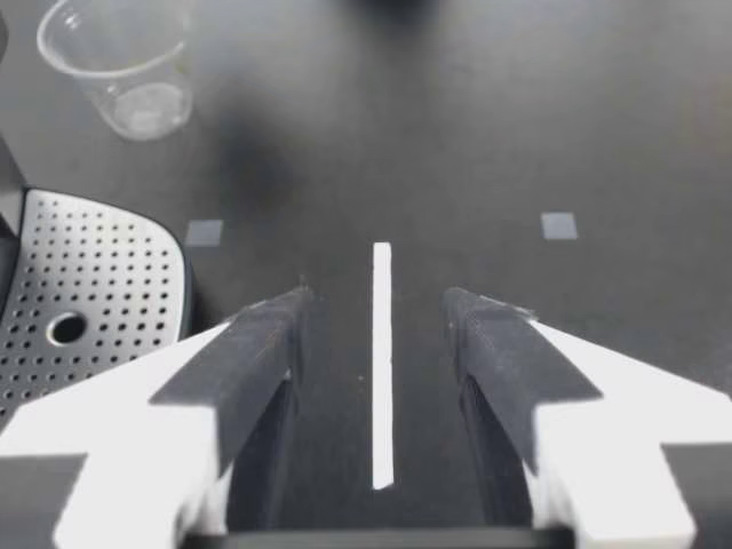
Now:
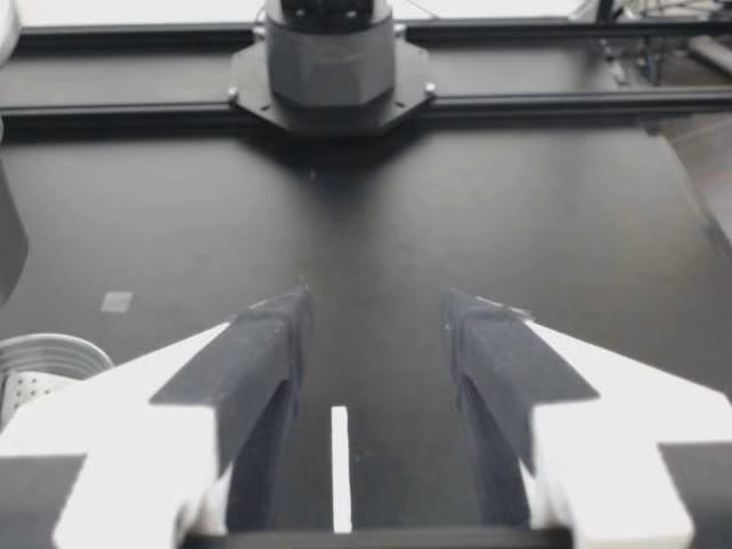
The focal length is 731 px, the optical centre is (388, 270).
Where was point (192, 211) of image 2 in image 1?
[226, 23]
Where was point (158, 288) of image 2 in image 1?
[189, 109]
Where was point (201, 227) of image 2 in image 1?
[236, 41]
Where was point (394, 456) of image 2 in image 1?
[440, 298]
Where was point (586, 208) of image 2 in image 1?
[676, 28]
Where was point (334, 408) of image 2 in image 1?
[377, 245]
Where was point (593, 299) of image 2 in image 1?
[676, 133]
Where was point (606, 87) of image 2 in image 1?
out of view
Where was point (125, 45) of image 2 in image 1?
out of view
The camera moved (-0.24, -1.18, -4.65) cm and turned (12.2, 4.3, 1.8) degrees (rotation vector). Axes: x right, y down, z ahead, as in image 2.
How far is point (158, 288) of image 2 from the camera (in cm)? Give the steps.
In image 1: (189, 109)
Lens distortion: small
With the camera's turn undone = (189, 109) rotated by (-12.2, -4.3, -1.8) degrees = (131, 272)
Parallax in x = 131 - 158 = -27 px
Pixels from centre = 131 - 388 = -257 px
Depth = (focal length * move right - pixels from centre * move ahead) / parallax = (731 * (-0.24) - (-257) * (-4.65)) / (-27) = (-175.44 - 1195.05) / (-27) = -1370.49 / (-27) = 50.8 cm
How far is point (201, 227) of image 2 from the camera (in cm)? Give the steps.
In image 1: (236, 41)
Lens distortion: small
With the camera's turn undone = (236, 41) rotated by (-12.2, -4.3, -1.8) degrees = (181, 207)
Parallax in x = 181 - 201 = -20 px
Pixels from centre = 181 - 388 = -207 px
Depth = (focal length * move right - pixels from centre * move ahead) / parallax = (731 * (-0.24) - (-207) * (-4.65)) / (-20) = (-175.44 - 962.55) / (-20) = -1137.99 / (-20) = 56.9 cm
